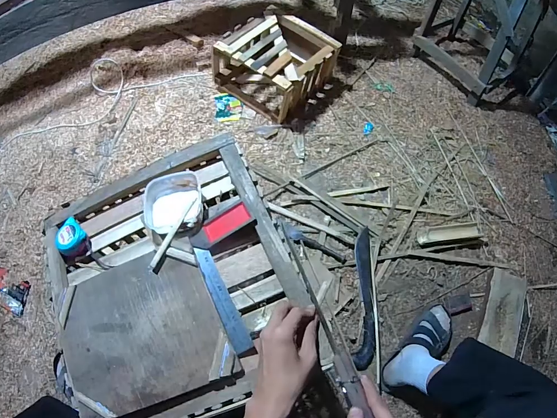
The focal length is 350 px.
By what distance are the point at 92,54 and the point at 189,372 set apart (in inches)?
54.16

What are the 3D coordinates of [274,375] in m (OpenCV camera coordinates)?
(-0.006, 0.189, 0.362)

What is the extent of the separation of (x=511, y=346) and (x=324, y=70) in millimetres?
1038

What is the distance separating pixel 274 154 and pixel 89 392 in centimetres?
83.1

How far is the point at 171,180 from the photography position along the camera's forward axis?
0.556 m

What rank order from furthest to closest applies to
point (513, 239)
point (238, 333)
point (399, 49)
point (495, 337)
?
point (399, 49) > point (513, 239) > point (495, 337) > point (238, 333)

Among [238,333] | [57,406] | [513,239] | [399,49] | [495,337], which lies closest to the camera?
[238,333]

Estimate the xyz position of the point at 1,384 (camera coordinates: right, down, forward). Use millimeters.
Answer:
(-898, 506, 716)

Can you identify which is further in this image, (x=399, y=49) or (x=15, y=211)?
(x=399, y=49)

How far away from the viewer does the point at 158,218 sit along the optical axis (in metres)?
0.532

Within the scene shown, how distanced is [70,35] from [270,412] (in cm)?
165.1

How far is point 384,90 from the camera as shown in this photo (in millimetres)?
1210

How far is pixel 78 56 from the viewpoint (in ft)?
3.949

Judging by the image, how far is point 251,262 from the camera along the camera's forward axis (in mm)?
510

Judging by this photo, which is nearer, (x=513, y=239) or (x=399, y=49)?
(x=513, y=239)

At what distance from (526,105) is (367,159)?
0.973m

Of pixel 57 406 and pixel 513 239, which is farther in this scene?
pixel 513 239

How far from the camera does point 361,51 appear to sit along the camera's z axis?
1298 mm

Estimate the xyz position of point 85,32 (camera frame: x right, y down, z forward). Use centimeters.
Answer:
(-86.1, -82.0, 121.5)

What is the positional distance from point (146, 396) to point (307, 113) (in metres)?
0.980

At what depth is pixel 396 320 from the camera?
833 mm

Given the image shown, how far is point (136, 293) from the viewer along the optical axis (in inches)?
17.73

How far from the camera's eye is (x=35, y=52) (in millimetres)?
1229
